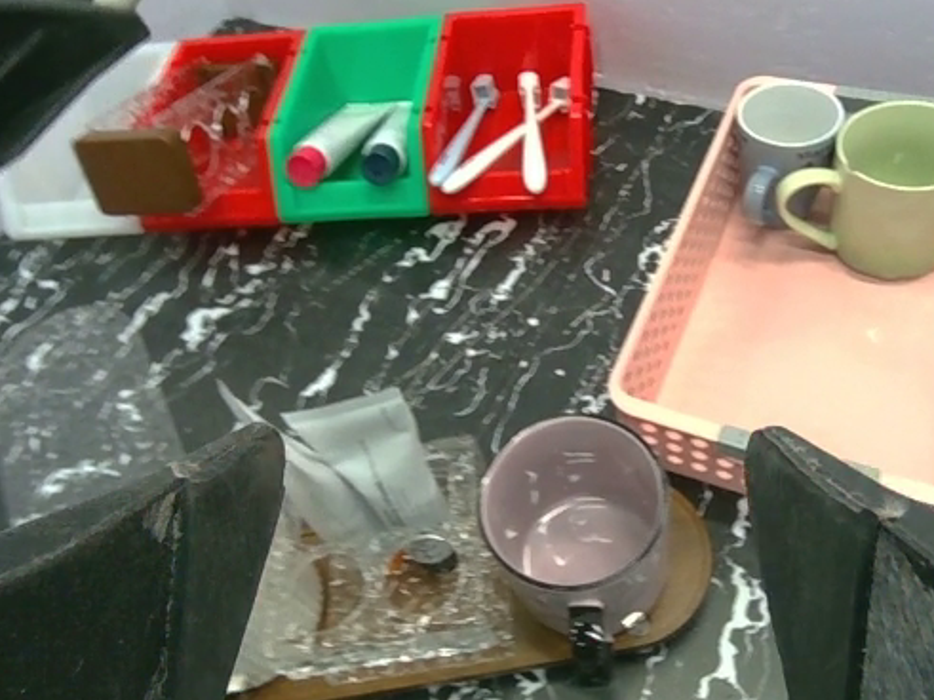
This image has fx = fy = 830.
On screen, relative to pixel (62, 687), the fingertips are higher.
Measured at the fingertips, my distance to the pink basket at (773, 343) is 42.7 centimeters.
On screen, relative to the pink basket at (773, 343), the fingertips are lower.
